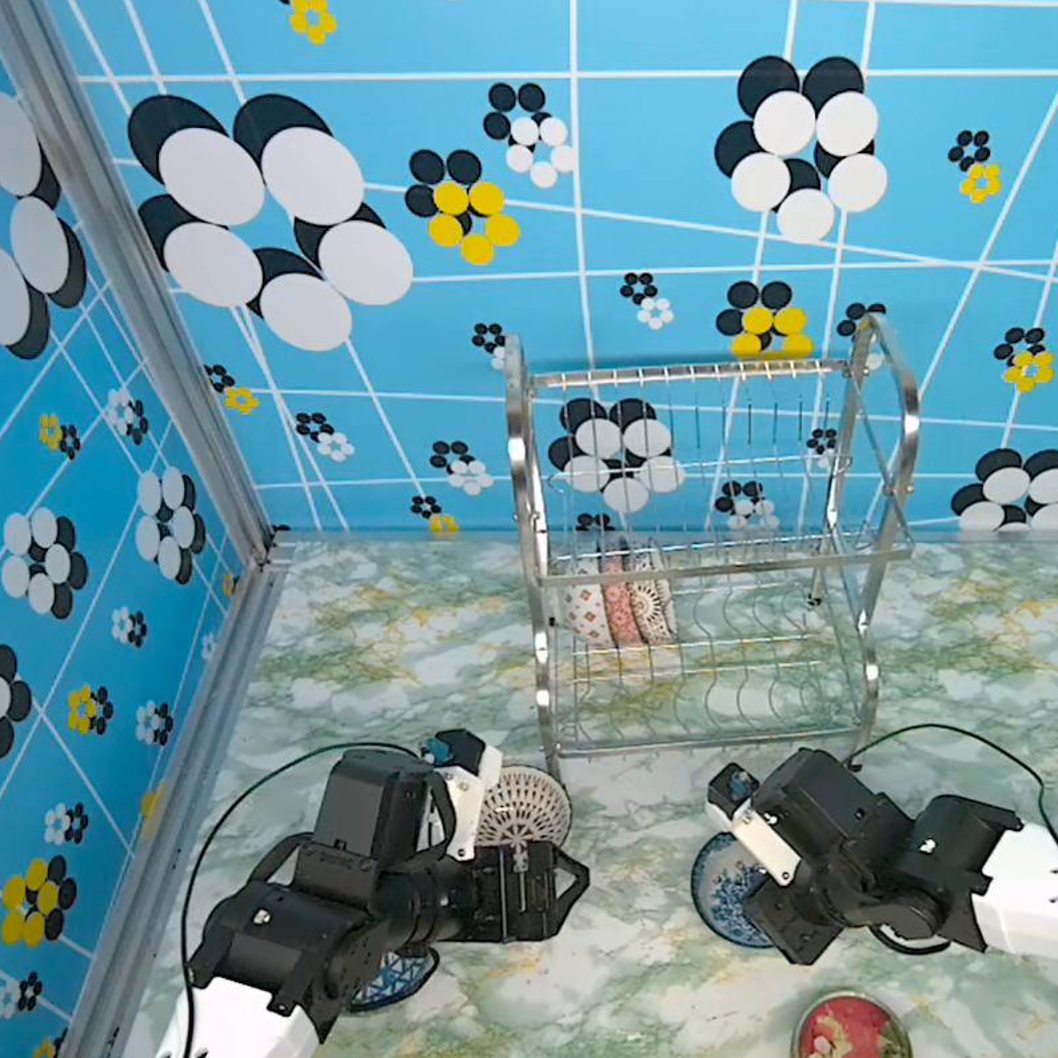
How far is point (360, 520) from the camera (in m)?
1.250
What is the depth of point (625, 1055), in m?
0.842
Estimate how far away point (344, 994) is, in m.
0.537
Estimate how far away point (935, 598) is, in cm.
116.6
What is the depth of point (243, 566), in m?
1.253
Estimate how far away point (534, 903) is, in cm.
67.3
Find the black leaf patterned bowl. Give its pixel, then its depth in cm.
(625, 629), 100.2 cm
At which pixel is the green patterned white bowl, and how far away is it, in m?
(585, 602), 0.988 m
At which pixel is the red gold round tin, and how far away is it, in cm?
(853, 1055), 80.6 cm
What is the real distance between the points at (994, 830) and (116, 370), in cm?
92.0
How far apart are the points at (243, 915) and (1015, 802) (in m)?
0.741
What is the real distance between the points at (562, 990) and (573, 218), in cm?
72.7
